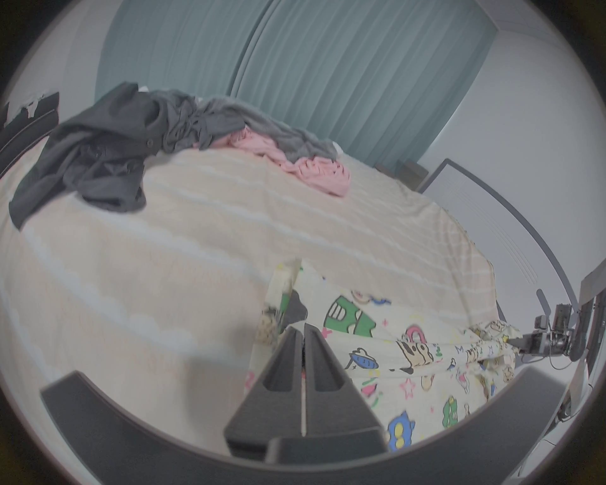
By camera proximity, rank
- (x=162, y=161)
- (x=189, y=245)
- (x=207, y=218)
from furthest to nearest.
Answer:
(x=162, y=161), (x=207, y=218), (x=189, y=245)

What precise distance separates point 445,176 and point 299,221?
1.503m

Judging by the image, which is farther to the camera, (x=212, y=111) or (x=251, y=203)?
(x=212, y=111)

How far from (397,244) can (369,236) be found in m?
0.096

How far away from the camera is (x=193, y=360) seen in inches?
3.18

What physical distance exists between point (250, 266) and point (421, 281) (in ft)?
1.037

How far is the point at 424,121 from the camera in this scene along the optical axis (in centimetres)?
105.2

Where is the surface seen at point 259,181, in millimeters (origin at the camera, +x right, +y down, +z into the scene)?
(-73, -105, 266)

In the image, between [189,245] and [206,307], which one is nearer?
[206,307]

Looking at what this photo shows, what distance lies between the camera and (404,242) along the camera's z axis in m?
0.365

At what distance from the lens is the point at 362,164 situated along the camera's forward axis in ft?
3.270

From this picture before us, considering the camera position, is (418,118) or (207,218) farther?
(418,118)

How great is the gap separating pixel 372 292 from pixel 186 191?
0.896ft

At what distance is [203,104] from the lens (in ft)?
0.829

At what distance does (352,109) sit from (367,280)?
4.538 feet

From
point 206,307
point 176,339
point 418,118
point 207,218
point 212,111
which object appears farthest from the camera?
point 418,118

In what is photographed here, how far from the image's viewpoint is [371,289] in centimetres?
20.0

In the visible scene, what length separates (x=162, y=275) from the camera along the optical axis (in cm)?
10.6

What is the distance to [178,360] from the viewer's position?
7.6 centimetres

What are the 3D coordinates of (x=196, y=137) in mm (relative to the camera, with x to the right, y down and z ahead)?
(-203, -200, 245)

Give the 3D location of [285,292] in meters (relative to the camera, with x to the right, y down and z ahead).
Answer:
(-0.016, 0.047, 0.149)

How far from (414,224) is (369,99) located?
1.127 m

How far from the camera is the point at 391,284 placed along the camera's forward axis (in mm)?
225
